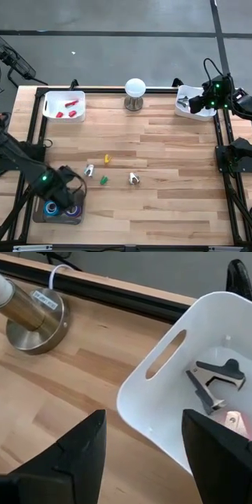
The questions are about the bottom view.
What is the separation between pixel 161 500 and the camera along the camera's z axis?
0.788ft

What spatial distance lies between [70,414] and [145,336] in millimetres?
133

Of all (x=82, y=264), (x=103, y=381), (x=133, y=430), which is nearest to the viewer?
(x=133, y=430)

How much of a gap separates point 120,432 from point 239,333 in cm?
15.8

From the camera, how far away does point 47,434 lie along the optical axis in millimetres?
303

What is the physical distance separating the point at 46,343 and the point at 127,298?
12.4 cm

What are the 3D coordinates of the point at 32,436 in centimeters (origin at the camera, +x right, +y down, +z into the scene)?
(-11.5, 7.1, 30.8)

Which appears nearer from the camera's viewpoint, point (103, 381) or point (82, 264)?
point (103, 381)

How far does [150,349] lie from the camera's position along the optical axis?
30.3cm

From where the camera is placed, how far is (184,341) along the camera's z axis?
238 millimetres

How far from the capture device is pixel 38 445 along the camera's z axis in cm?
30.1

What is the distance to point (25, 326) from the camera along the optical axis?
0.337 m

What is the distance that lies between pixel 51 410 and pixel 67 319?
0.127m

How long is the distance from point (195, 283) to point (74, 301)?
3.772ft

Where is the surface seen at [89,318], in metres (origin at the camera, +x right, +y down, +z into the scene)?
(-0.052, -0.083, 0.350)

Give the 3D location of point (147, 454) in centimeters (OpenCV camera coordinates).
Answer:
(2.2, 7.9, 26.0)

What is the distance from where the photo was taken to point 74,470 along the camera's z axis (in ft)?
0.200

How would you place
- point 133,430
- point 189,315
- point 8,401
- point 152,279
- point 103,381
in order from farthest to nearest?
point 152,279 > point 8,401 > point 103,381 > point 133,430 > point 189,315

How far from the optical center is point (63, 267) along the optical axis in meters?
0.398

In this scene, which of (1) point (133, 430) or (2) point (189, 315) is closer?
(2) point (189, 315)

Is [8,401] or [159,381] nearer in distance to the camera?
[159,381]

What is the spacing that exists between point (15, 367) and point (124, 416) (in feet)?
0.747

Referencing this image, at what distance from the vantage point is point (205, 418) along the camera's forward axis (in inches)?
3.72
